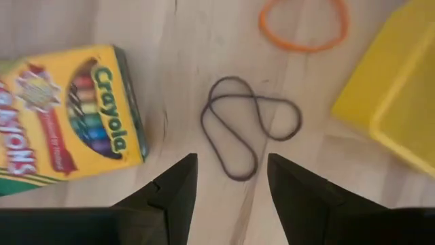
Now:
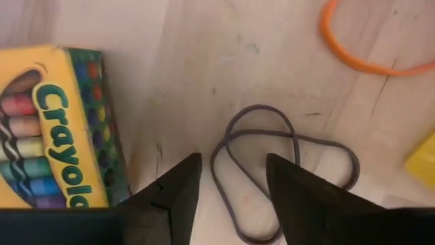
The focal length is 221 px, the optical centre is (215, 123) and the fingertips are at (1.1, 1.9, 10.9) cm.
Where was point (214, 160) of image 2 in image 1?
[203, 117]
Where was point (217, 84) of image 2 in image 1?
[199, 65]
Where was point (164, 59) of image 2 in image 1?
[163, 51]
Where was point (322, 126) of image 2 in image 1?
[272, 88]
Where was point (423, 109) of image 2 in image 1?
[335, 71]
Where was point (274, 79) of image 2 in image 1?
[236, 60]
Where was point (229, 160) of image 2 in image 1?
[213, 117]
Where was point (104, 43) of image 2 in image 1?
[125, 45]
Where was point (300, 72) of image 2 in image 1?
[251, 54]
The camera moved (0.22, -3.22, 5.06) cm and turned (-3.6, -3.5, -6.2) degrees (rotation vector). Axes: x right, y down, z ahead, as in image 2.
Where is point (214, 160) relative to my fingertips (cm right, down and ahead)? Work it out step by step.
Same point in image 1: (203, 117)
Lens distortion: small
Corrected for the turn = (203, 117) rotated by (3.6, 3.5, 6.2) degrees = (218, 103)
Shift in y = 103 − 160 = -57 px
Pixels from centre = 103 − 123 = -20 px
Depth = (focal length × move down − pixels from centre × move ahead) / shift = (221 × (-3.22) − (-20) × 5.06) / (-57) = (-711.62 − (-101.2)) / (-57) = -610.42 / (-57) = 10.7 cm
Right of the camera = (x − centre x) × depth / focal length = (214 − 215) × 10.7 / 221 = 0.0 cm
Down from the camera = (y − centre y) × depth / focal length = (160 − 123) × 10.7 / 221 = 1.8 cm
Offset = (right, down, depth) − fingertips = (0.0, 1.8, 10.7) − (1.1, 1.9, 10.9) = (-1.1, -0.1, -0.2) cm
Is that point where the fingertips would close? yes
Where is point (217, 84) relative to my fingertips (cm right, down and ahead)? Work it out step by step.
Same point in image 1: (199, 65)
Lens distortion: small
Corrected for the turn = (199, 65) rotated by (3.6, 3.5, 6.2) degrees = (220, 49)
Shift in y = 49 − 84 = -35 px
Pixels from centre = 49 − 123 = -74 px
Depth = (focal length × move down − pixels from centre × move ahead) / shift = (221 × (-3.22) − (-74) × 5.06) / (-35) = (-711.62 − (-374.44)) / (-35) = -337.18 / (-35) = 9.6 cm
Right of the camera = (x − centre x) × depth / focal length = (217 − 215) × 9.6 / 221 = 0.1 cm
Down from the camera = (y − centre y) × depth / focal length = (84 − 123) × 9.6 / 221 = -1.7 cm
Offset = (right, down, depth) − fingertips = (0.1, -1.7, 9.6) − (1.1, 1.9, 10.9) = (-1.0, -3.6, -1.3) cm
Is that point where the fingertips would close? no
